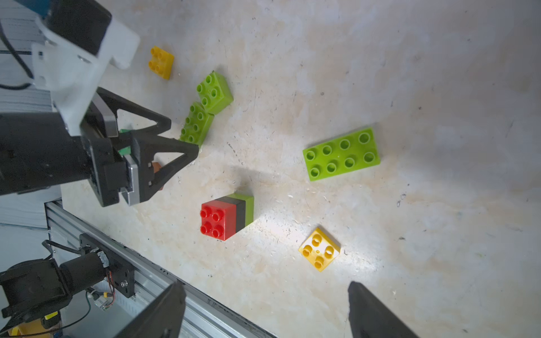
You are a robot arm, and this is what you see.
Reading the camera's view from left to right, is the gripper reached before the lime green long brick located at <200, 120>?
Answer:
No
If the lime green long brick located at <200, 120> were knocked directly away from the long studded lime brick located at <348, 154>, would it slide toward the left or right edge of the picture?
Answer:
Left
